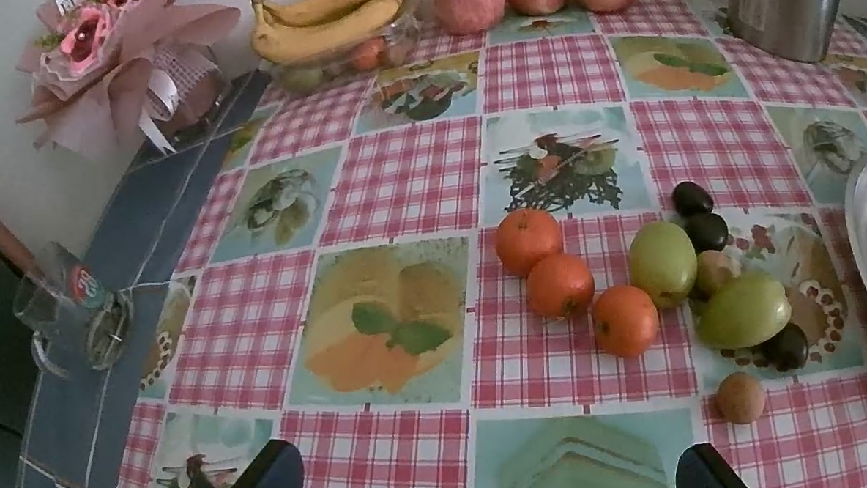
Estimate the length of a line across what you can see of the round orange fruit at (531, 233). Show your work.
Real size ≈ 4.1 cm
Edges: (498, 258), (554, 218)
Size in pixels = √((554 - 498)² + (258 - 218)²) = 69 px
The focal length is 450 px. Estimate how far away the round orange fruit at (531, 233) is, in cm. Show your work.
Depth = focal length × real size / size in pixels = 450 × 4.1 / 69 = 26.7 cm
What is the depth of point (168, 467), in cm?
25.6
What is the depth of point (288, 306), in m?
0.303
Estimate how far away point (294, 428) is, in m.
0.255
